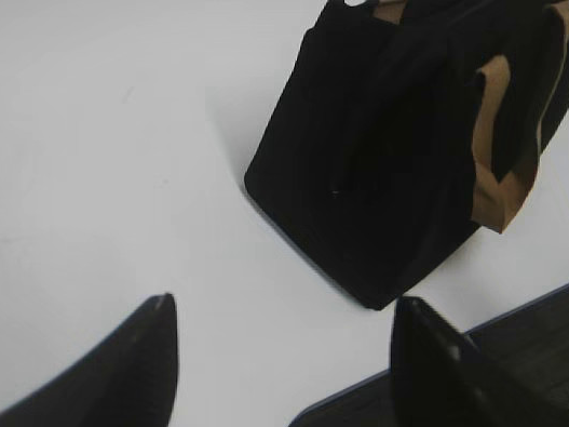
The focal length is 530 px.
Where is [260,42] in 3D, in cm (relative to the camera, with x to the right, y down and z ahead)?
(-2.3, -16.2, 49.8)

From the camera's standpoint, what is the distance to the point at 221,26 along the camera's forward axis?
0.504 m

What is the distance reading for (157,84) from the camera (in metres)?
0.435

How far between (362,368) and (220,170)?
17.0cm

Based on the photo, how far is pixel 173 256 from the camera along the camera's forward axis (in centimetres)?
33.6

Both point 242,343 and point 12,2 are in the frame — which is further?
point 12,2

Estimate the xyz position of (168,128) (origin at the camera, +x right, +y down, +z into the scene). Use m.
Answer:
(-0.089, -0.066, 0.406)

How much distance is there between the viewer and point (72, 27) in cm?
46.2

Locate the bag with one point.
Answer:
[383,163]

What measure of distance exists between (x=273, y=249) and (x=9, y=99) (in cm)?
23.1

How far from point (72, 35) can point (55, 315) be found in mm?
269

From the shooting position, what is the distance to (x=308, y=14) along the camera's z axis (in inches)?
21.34

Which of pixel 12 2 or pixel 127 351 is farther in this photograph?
pixel 12 2

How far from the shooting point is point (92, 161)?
1.221ft

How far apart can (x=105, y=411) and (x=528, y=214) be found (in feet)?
1.361

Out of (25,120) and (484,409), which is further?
(25,120)

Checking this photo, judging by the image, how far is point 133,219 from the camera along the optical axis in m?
0.347

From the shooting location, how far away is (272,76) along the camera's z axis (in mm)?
469
